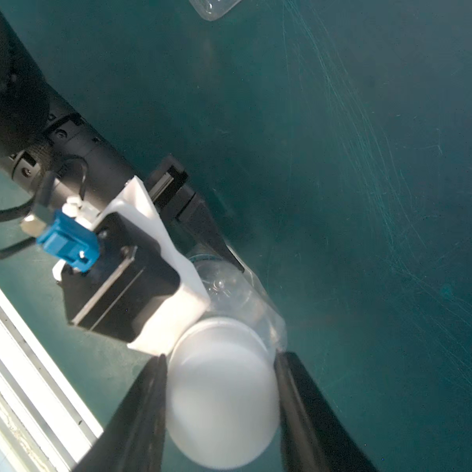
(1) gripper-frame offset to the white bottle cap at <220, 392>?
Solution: 0.2 cm to the right, 0.2 cm down, 0.5 cm back.
